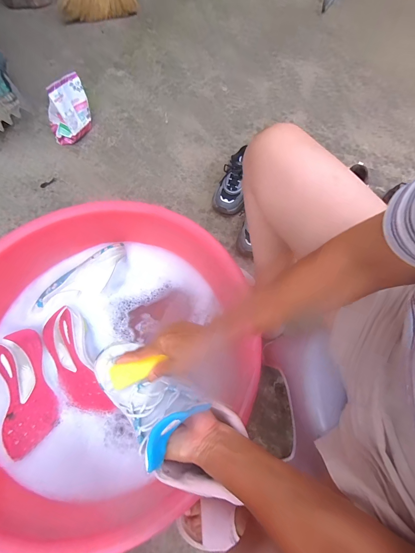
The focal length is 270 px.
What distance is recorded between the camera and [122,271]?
72.2cm

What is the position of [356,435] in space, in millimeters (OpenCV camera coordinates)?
(170, 182, 304)

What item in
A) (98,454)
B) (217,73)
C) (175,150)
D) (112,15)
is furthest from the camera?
(112,15)

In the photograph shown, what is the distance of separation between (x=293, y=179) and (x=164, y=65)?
1449 mm

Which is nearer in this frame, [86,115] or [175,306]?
[175,306]

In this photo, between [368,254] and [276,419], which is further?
[276,419]

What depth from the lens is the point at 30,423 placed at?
1.872ft

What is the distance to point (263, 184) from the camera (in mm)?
420

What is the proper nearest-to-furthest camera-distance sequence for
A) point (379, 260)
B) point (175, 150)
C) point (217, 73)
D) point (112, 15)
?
point (379, 260) → point (175, 150) → point (217, 73) → point (112, 15)

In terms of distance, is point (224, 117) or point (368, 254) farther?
point (224, 117)

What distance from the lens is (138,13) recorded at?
1.604m

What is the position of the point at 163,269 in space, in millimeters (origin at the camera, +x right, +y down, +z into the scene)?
(-121, -20, 737)

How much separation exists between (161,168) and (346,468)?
3.433 feet

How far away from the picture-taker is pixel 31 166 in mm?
1034

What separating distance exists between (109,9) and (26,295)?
5.895 ft

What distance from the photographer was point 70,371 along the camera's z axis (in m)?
0.613

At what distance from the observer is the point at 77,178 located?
1.003m

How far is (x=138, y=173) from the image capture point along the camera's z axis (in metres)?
1.029

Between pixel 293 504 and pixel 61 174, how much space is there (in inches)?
45.84

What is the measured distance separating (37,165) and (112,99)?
51.4 cm

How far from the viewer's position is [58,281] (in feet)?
2.304

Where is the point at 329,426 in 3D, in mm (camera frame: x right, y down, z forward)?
(181, 223, 397)

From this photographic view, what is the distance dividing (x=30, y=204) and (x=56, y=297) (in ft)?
1.583
